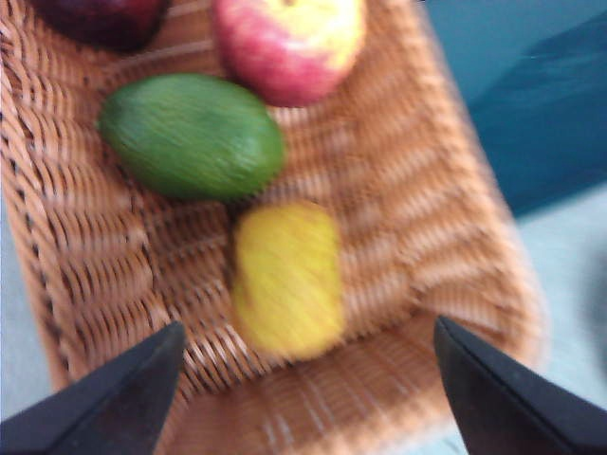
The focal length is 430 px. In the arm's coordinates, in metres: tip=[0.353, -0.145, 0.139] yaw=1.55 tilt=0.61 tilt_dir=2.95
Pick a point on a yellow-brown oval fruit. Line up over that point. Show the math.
Yellow-brown oval fruit: at (286, 279)
Going straight down, the gripper lands at: (296, 333)
Gap right in the image ≈ -0.004 m
Gap up in the image ≈ 0.022 m
Image right, in the arm's axes = (cos(yaw), sin(yaw)) = (cos(1.55), sin(1.55)) = (0.021, 1.000)
Image up, in the arm's axes = (-sin(yaw), cos(yaw)) = (-1.000, 0.021)
Move = gap right · image right + gap up · image up = -0.004 · (0.021, 1.000) + 0.022 · (-1.000, 0.021) = (-0.022, -0.004) m
Target = tip + move = (0.353, -0.145) + (-0.022, -0.004) = (0.331, -0.149) m
Distance to move = √((-0.022)² + (-0.004)²) = 0.022 m
Lined up before moving (within 0.02 m)? 0.022 ≥ 0.02, so no
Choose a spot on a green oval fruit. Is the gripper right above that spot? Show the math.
Green oval fruit: at (192, 136)
Going straight down, the gripper lands at: (296, 333)
Gap right in the image ≈ -0.046 m
Gap up in the image ≈ 0.082 m
Image right, in the arm's axes = (cos(yaw), sin(yaw)) = (cos(1.55), sin(1.55)) = (0.021, 1.000)
Image up, in the arm's axes = (-sin(yaw), cos(yaw)) = (-1.000, 0.021)
Move = gap right · image right + gap up · image up = -0.046 · (0.021, 1.000) + 0.082 · (-1.000, 0.021) = (-0.083, -0.044) m
Target = tip + move = (0.353, -0.145) + (-0.083, -0.044) = (0.270, -0.189) m
Distance to move = √((-0.083)² + (-0.044)²) = 0.094 m
Lined up (within 0.02 m)? 0.094 ≥ 0.02, so no
